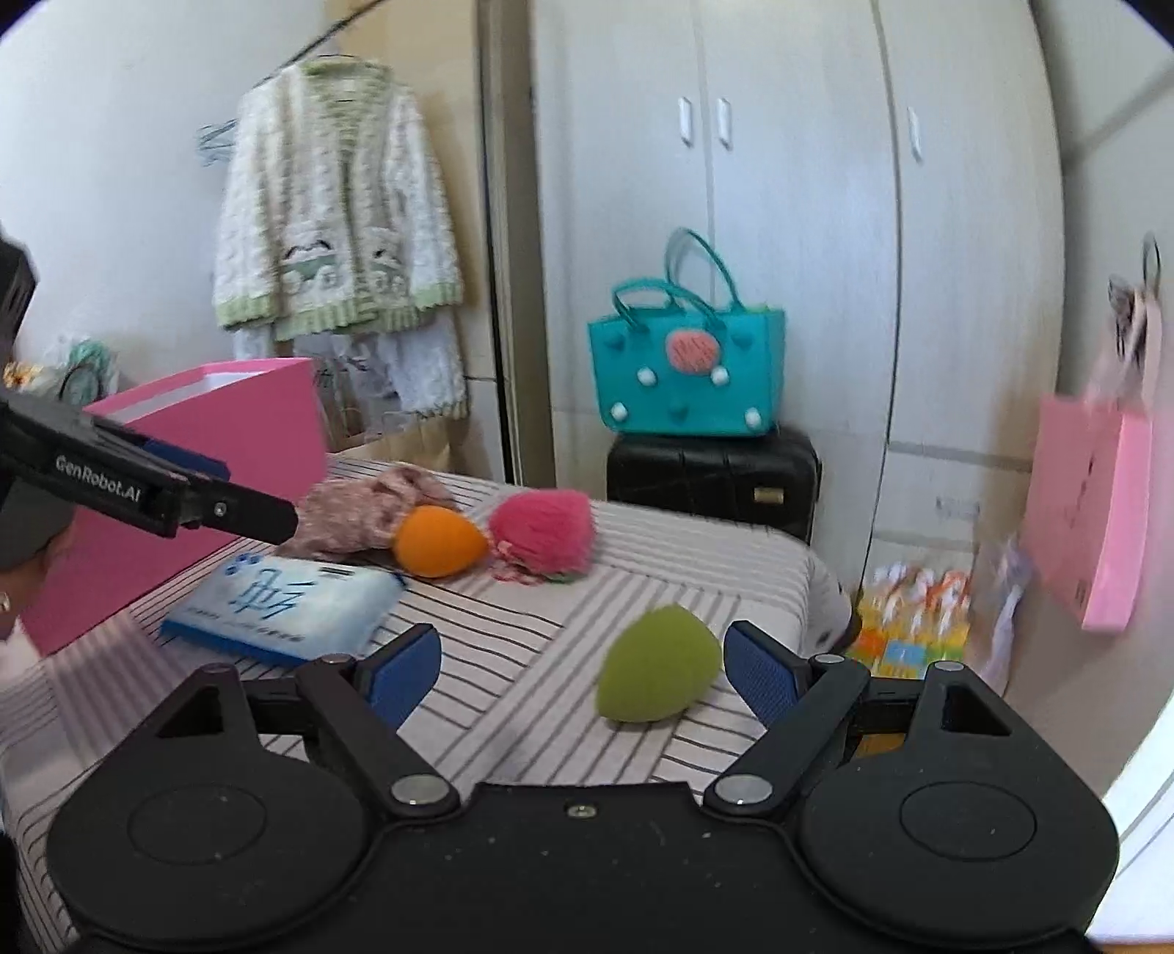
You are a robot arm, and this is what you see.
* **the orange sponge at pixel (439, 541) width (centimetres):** 4.6
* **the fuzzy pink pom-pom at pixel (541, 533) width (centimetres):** 6.0
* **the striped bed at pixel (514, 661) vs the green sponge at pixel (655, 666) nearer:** green sponge
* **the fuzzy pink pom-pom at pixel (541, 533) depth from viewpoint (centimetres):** 28.7
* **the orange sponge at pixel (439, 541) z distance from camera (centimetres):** 28.7
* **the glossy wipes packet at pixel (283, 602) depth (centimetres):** 25.6
